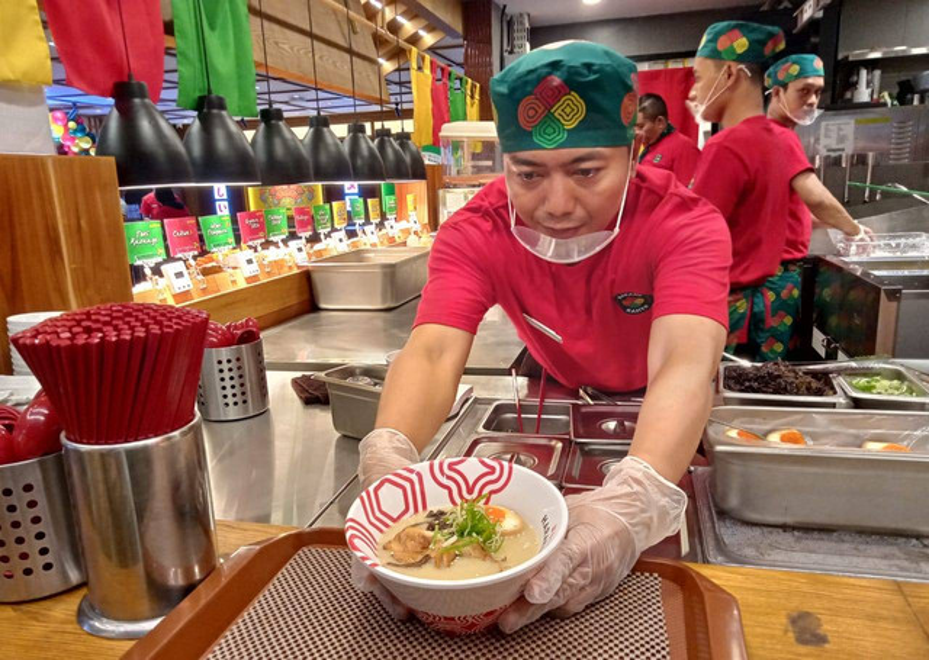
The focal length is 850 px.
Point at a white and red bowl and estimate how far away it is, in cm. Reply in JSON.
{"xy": [453, 491], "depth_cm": 70.6}
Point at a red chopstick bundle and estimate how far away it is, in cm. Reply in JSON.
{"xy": [118, 369], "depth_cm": 63.9}
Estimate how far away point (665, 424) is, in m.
0.820
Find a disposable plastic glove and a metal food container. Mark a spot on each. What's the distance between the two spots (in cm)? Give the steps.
Disposable plastic glove: pixel (370, 470), depth ~ 78.2 cm
Metal food container: pixel (780, 398), depth ~ 106.6 cm
Gap across the image ~ 48.5 cm
Depth gap = 106.6 - 78.2 = 28.4 cm
Straight-line distance = sqrt(gap across the image**2 + depth gap**2) = sqrt(48.5**2 + 28.4**2) = 56.2 cm
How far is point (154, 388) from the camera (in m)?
0.668
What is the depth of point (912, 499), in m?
0.787
